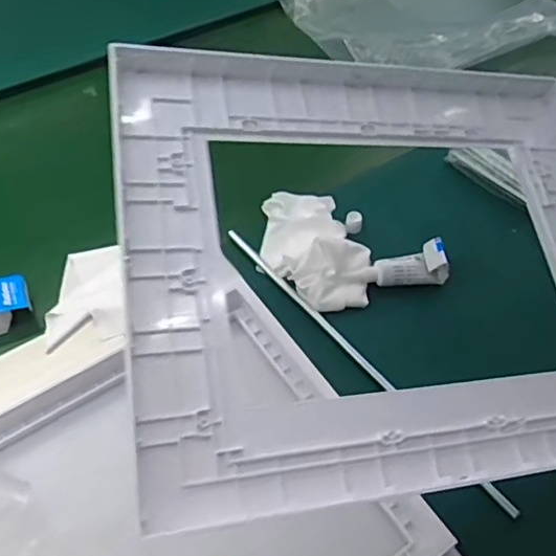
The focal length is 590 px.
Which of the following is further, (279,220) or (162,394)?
(279,220)

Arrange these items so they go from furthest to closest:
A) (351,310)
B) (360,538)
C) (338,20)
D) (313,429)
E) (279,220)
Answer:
(338,20) > (279,220) > (351,310) > (360,538) > (313,429)

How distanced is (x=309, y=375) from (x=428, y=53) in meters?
0.529

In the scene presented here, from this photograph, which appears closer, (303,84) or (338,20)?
(303,84)

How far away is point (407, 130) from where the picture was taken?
1.227ft

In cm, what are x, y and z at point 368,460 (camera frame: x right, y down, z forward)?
(4.2, 8.5, 27.7)

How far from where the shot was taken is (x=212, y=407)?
27.3 cm

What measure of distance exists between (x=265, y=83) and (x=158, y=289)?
0.150 m

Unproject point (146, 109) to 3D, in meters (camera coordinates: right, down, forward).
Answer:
(-0.073, -0.094, 0.334)

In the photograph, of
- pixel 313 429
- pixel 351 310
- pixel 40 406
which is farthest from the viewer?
pixel 351 310

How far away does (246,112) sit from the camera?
1.144 feet

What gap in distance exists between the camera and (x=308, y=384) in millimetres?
475

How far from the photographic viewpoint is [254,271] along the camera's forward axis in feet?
1.888

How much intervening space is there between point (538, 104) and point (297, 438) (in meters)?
0.289

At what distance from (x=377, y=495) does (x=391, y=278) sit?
30.3cm

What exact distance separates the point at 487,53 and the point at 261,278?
0.482 metres

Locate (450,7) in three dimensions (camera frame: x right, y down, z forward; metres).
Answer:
(0.459, -0.717, 1.543)

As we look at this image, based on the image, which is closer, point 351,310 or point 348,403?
point 348,403

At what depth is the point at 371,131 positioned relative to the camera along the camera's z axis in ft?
1.210

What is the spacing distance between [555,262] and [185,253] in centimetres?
22.6

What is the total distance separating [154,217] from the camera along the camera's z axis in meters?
0.307

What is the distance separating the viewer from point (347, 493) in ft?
0.873

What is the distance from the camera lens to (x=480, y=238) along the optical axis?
0.575 m
